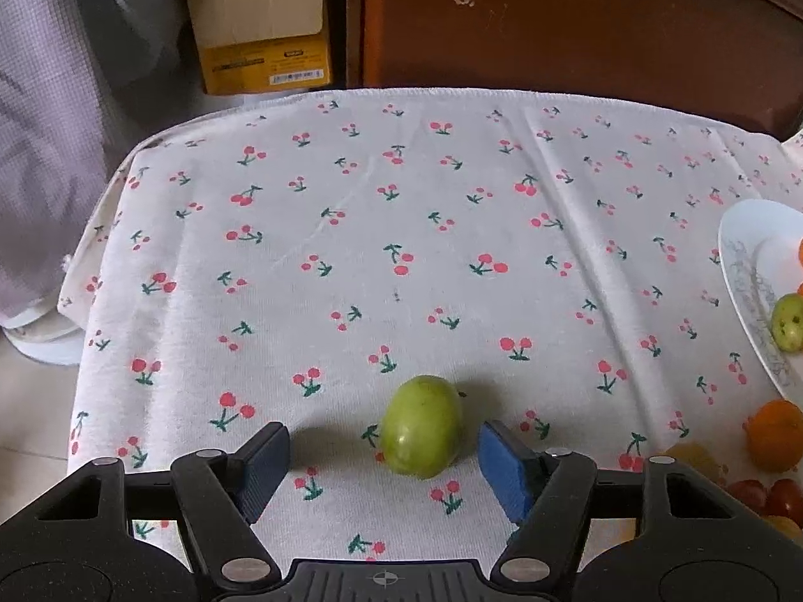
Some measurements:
Q: Which is further into the scene, the cardboard box or the green fruit?
A: the cardboard box
Q: Would you mind estimating how wide the green fruit is, in cm?
A: 2.7 centimeters
Q: What's the length of the vector from the green fruit at pixel x=422, y=426 to the cardboard box at pixel x=259, y=22, in cm?
A: 38.2 centimeters
